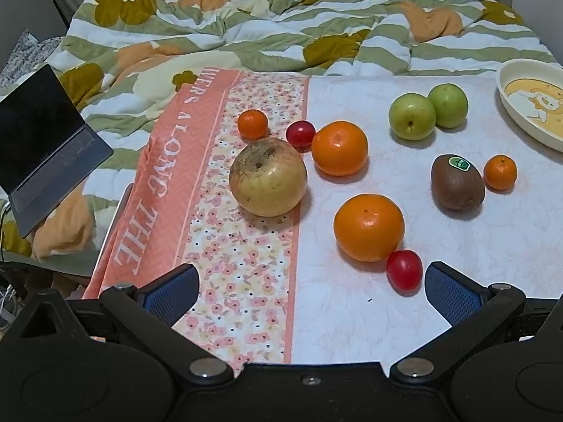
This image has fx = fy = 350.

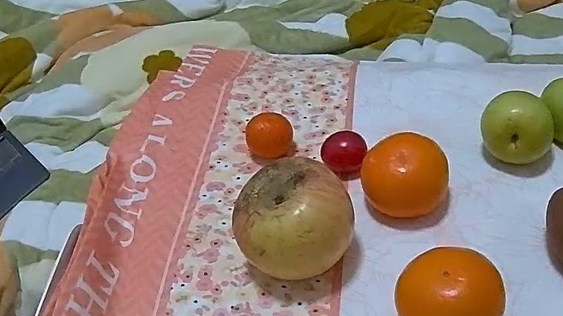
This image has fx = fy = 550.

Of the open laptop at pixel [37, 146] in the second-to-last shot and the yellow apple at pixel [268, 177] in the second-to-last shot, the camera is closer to the yellow apple.
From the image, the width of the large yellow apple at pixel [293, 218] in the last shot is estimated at 7.0 centimeters.
